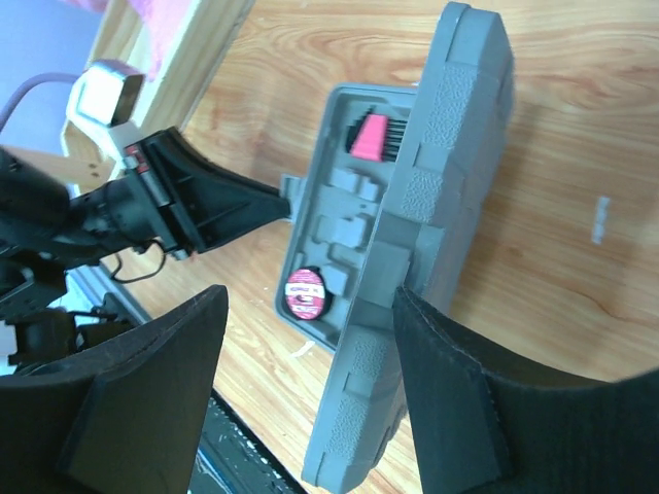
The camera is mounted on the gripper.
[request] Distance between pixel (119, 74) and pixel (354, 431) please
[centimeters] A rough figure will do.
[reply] About 28 centimeters, straight-line.
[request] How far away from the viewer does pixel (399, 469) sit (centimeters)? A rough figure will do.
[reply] I'd say 29 centimeters.
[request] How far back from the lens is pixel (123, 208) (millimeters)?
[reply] I'd say 318 millimeters.
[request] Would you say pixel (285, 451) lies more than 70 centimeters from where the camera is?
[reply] no
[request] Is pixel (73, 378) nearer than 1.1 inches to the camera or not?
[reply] no
